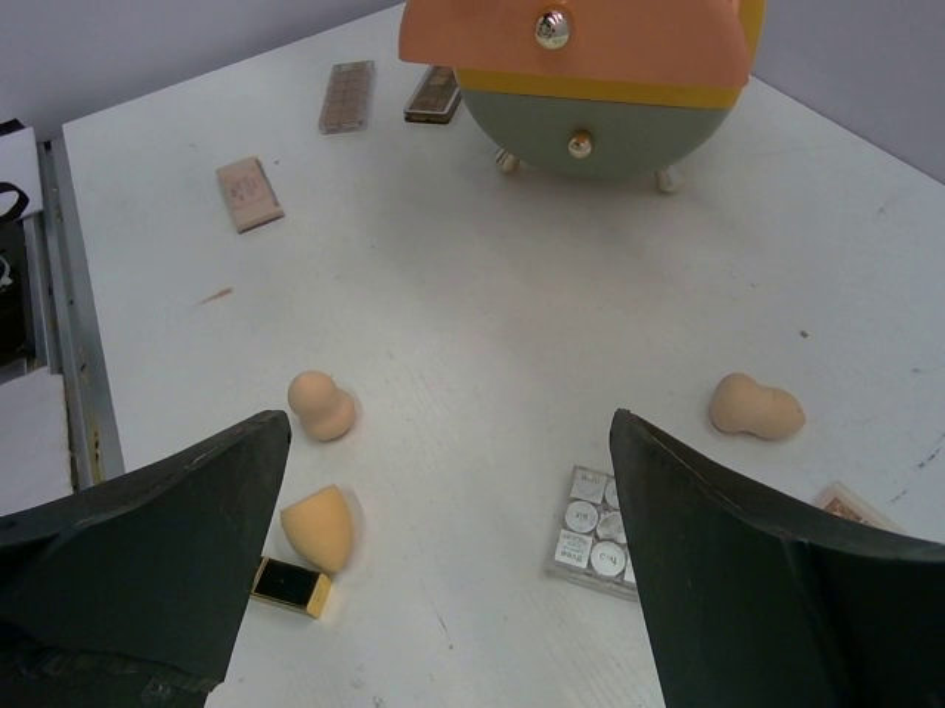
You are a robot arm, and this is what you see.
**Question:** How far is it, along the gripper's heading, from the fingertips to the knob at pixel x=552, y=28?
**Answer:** Along where the gripper points, the separation between its tips and the knob at pixel x=552, y=28 is 26.0 cm.

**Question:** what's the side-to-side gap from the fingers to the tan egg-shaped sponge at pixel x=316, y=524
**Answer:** In the left-right direction, the tan egg-shaped sponge at pixel x=316, y=524 is displaced from the claw by 8.7 cm to the left.

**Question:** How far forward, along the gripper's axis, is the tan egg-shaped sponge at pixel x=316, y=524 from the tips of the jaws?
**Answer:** For the fingertips to be even with the tan egg-shaped sponge at pixel x=316, y=524, the arm must advance 6.0 cm.

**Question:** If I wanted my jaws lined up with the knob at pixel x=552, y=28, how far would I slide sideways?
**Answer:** The arm's lateral step to align the jaws with the knob at pixel x=552, y=28 is 4.8 cm to the right.

